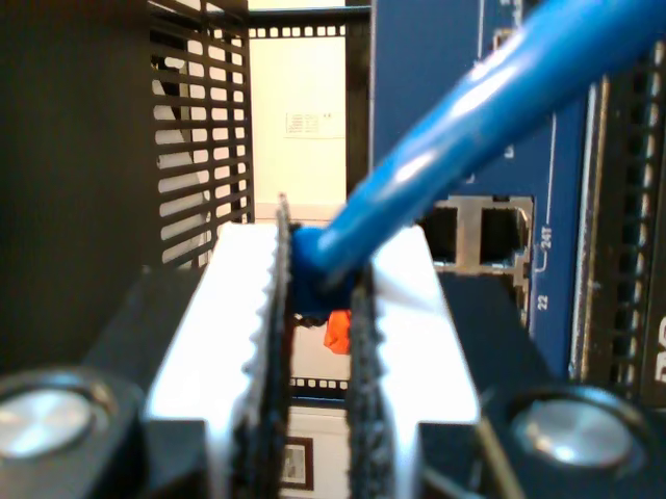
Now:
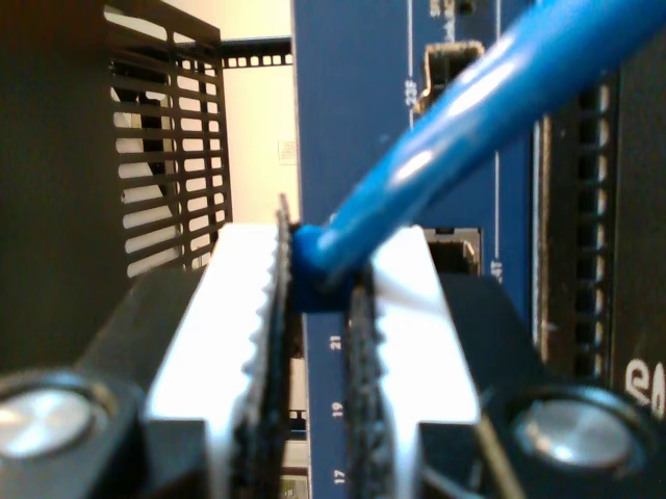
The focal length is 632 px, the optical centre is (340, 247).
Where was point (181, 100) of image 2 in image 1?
[211, 69]
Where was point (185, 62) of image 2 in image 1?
[216, 32]
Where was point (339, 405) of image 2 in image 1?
hidden
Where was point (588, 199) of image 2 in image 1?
[635, 172]
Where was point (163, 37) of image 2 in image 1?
[197, 7]
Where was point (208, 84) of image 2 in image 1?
[234, 54]
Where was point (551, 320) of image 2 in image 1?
[596, 279]
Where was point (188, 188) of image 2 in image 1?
[215, 156]
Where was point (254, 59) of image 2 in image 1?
[273, 31]
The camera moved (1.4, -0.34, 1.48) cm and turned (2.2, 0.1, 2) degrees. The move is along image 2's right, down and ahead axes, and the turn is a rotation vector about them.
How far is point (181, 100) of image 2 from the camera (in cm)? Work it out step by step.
In image 1: (211, 69)
Lens distortion: small
Without the rotation = (211, 69) rotated by (-2.2, -0.1, -2) degrees = (205, 99)
Disparity in x = 205 - 181 = 24 px
Pixels from centre = 205 - 340 = -135 px
Depth = (focal length * move right - pixels from centre * move ahead) / disparity = (632 * 1.4 - (-135) * 1.48) / 24 = (884.8 - (-199.8)) / 24 = 1084.6 / 24 = 45.2 cm
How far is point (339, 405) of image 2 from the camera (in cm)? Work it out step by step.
In image 1: hidden, so can't triangulate
Depth by eye: about 13.2 cm
